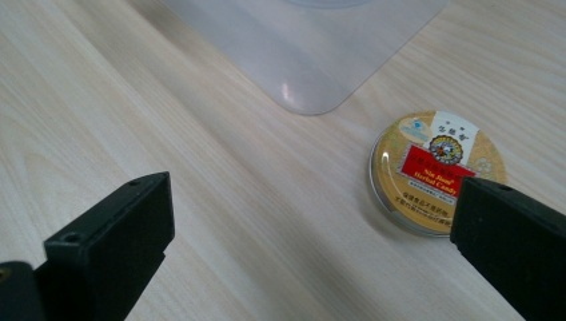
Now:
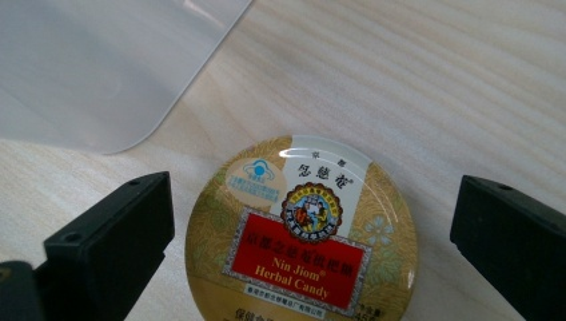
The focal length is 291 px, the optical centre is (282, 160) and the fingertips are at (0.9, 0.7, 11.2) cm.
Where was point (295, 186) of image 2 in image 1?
[436, 135]
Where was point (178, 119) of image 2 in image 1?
[350, 103]
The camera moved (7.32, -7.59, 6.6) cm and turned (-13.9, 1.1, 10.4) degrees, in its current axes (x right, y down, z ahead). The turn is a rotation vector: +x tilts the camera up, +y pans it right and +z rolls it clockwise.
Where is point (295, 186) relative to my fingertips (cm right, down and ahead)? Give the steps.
In image 1: (436, 135)
Lens distortion: small
With the camera's turn undone = (436, 135) rotated by (13.9, -1.1, -10.4) degrees = (425, 33)
Parallax in y = 33 - 186 = -153 px
Pixels from centre = 33 - 160 = -127 px
Depth = (focal length * move down - pixels from centre * move ahead) / parallax = (291 * (-7.59) - (-127) * 6.6) / (-153) = (-2208.69 - (-838.2)) / (-153) = -1370.49 / (-153) = 9.0 cm
Right of the camera = (x - centre x) * depth / focal length = (295 - 282) * 9.0 / 291 = 0.4 cm
Down from the camera = (y - centre y) * depth / focal length = (186 - 160) * 9.0 / 291 = 0.8 cm
Offset = (right, down, depth) - fingertips = (0.4, 0.8, 9.0) - (0.9, 0.7, 11.2) = (-0.5, 0.1, -2.2) cm
Between the fingers? yes
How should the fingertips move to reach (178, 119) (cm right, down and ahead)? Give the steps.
In image 1: (350, 103)
Lens distortion: small
With the camera's turn undone = (350, 103) rotated by (13.9, -1.1, -10.4) degrees = (331, 13)
Parallax in x = 331 - 178 = 153 px
Pixels from centre = 331 - 282 = 49 px
Depth = (focal length * move right - pixels from centre * move ahead) / parallax = (291 * 7.32 - 49 * 6.6) / 153 = (2130.12 - 323.4) / 153 = 1806.72 / 153 = 11.8 cm
Right of the camera = (x - centre x) * depth / focal length = (178 - 282) * 11.8 / 291 = -4.2 cm
Down from the camera = (y - centre y) * depth / focal length = (119 - 160) * 11.8 / 291 = -1.7 cm
Offset = (right, down, depth) - fingertips = (-4.2, -1.7, 11.8) - (0.9, 0.7, 11.2) = (-5.1, -2.4, 0.6) cm
Between the fingers? no
